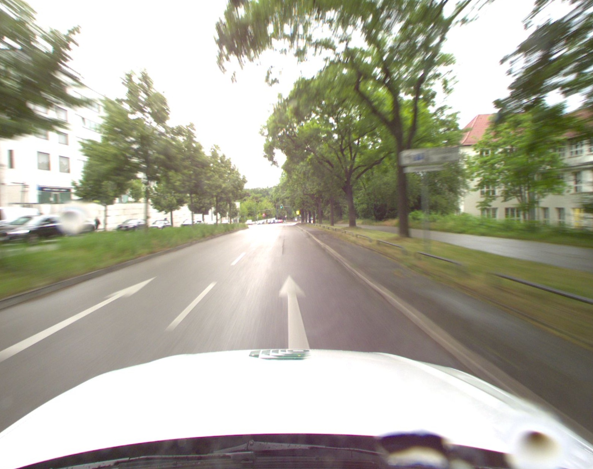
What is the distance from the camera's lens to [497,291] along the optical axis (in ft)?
19.9

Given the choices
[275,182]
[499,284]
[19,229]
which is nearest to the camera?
[499,284]

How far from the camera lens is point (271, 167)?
24.0 meters

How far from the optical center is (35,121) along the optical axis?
310 inches

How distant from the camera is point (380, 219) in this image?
41007mm

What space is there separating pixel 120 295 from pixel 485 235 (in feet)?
48.9

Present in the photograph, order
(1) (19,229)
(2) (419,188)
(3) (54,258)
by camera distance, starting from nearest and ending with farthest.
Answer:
(3) (54,258)
(1) (19,229)
(2) (419,188)

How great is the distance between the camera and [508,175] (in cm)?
1509

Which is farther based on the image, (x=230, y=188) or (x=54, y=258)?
(x=230, y=188)

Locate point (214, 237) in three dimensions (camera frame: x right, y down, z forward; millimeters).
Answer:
(-5436, 176, 23873)

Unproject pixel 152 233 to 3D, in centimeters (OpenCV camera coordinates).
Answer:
(-624, -3, 1545)

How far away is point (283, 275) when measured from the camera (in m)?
8.91

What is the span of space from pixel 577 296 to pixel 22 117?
11.2 meters

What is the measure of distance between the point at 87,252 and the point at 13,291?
4.55 m

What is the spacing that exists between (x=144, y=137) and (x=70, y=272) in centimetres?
787

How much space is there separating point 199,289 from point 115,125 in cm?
1038

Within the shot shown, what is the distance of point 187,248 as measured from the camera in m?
16.3

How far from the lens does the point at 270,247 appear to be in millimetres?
15803

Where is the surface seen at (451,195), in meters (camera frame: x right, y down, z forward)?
(13.49, -3.44, 33.32)

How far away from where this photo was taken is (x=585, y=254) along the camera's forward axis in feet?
31.5

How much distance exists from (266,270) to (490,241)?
868 centimetres

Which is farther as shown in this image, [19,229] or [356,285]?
[19,229]

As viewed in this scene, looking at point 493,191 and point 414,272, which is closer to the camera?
point 414,272
